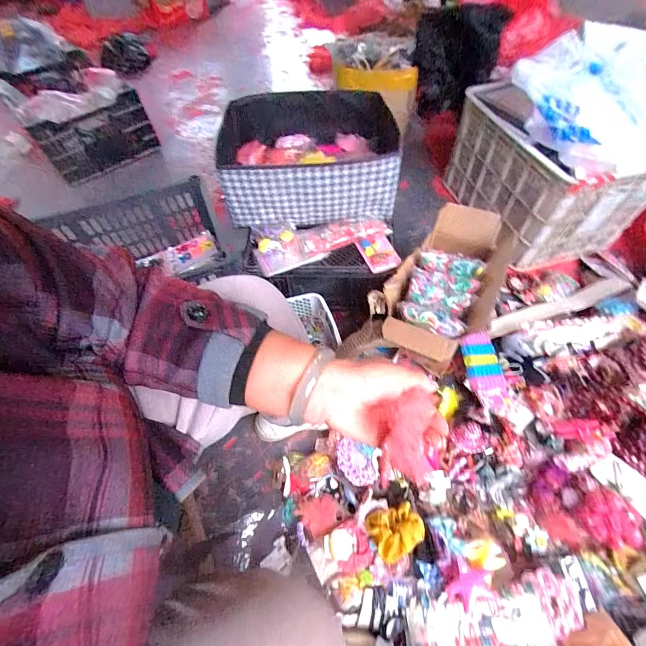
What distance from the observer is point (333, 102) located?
0.895 m

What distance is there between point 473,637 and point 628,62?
1.230m

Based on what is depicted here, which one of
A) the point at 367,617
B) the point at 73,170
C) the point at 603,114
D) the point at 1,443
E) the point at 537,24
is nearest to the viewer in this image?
the point at 1,443

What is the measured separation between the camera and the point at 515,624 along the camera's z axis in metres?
0.531

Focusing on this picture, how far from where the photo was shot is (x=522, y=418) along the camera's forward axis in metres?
0.712

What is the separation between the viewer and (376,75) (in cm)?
119.8

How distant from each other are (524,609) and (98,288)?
759 mm

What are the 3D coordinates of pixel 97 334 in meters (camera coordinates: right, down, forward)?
(-0.175, 0.009, 0.255)

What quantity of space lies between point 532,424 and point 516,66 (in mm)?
779

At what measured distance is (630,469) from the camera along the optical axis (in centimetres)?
63.0

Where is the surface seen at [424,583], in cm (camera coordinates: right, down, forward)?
(17.7, 45.6, 57.6)

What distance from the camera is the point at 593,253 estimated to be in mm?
1021

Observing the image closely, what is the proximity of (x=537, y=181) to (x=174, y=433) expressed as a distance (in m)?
0.990

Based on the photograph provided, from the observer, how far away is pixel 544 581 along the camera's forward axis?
1.819 ft

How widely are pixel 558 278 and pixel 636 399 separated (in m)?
0.362

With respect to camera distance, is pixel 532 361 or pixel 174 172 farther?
pixel 174 172

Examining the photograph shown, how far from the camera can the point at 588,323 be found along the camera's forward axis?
76.6cm

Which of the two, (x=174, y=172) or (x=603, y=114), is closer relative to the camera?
(x=603, y=114)

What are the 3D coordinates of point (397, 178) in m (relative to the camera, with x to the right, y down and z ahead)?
(0.169, -0.328, 0.750)

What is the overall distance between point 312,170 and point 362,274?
254mm

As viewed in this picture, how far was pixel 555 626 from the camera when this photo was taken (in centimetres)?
53.0

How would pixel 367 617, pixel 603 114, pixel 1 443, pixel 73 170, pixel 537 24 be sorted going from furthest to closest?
pixel 73 170 → pixel 537 24 → pixel 603 114 → pixel 367 617 → pixel 1 443

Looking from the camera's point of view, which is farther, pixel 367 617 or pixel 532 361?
pixel 532 361
